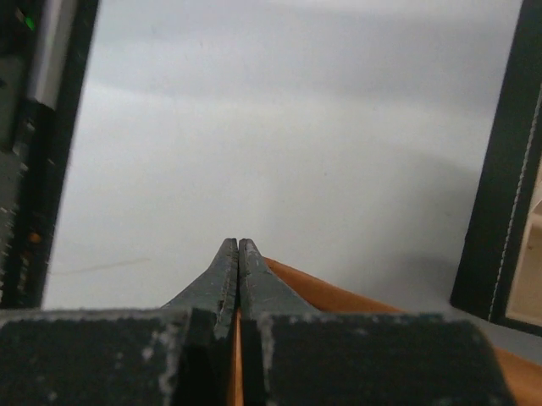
Which of the spot at x=467, y=252 or the spot at x=78, y=349 is the shorter distance from the camera?
the spot at x=78, y=349

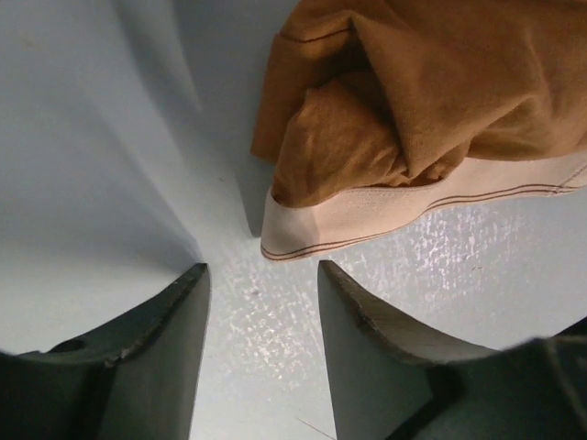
Which of the spot at x=306, y=225 or the spot at x=515, y=220 is the shorter distance from the camera?
the spot at x=306, y=225

